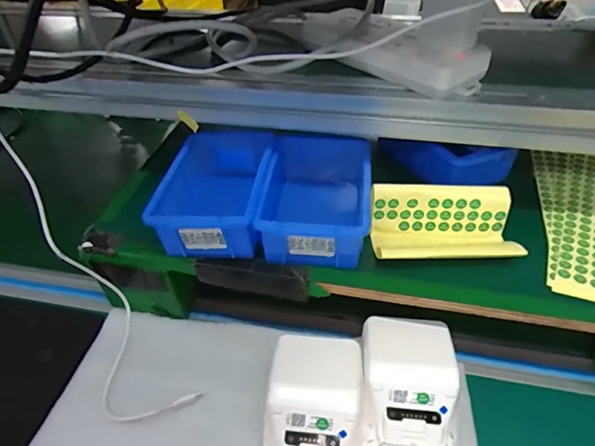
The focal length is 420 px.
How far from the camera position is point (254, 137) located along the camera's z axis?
1.528ft

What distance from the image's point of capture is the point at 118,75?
446mm

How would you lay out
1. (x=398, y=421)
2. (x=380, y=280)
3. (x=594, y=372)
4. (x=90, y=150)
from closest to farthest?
1. (x=398, y=421)
2. (x=380, y=280)
3. (x=594, y=372)
4. (x=90, y=150)

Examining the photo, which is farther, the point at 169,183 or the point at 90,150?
the point at 90,150

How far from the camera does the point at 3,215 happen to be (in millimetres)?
775

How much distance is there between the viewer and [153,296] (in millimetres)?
441

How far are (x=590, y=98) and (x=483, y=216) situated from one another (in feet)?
0.433

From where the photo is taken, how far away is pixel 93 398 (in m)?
0.402

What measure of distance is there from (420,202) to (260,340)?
0.675 ft

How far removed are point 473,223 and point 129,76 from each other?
37.6 cm

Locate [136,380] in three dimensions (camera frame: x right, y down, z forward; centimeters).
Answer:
(-16.1, 15.7, 42.0)

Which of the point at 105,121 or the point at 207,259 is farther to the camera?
the point at 105,121

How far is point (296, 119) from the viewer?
0.443 m

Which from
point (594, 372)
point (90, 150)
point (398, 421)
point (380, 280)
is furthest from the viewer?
point (90, 150)

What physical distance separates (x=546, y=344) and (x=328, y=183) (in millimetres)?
287

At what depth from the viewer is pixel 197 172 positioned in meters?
0.451

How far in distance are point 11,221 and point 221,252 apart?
611 millimetres

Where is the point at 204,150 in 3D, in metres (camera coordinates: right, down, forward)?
(-0.100, -0.078, 0.452)

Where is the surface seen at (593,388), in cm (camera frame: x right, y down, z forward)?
(27.9, 15.6, 40.5)

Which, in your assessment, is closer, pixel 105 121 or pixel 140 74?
pixel 140 74

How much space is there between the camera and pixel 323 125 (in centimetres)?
44.0

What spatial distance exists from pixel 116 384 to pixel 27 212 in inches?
20.29

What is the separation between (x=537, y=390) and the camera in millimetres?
408
